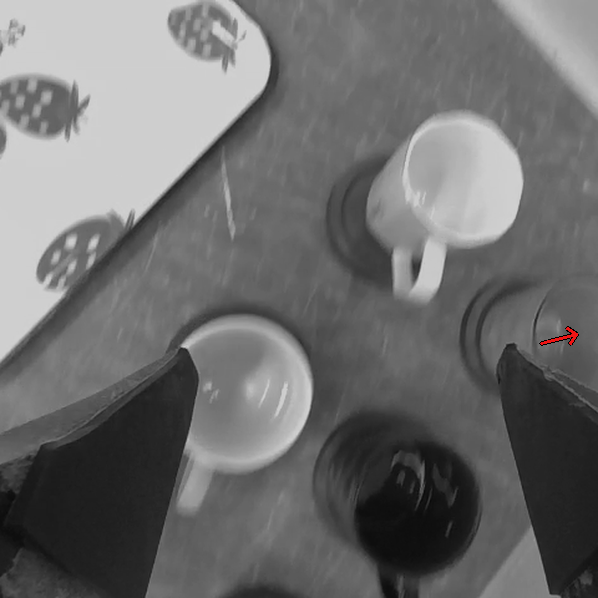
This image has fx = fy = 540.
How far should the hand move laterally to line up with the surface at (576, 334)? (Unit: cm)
About 18.3 cm to the right.
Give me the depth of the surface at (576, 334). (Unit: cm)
Roughly 43.7 cm from the viewpoint.
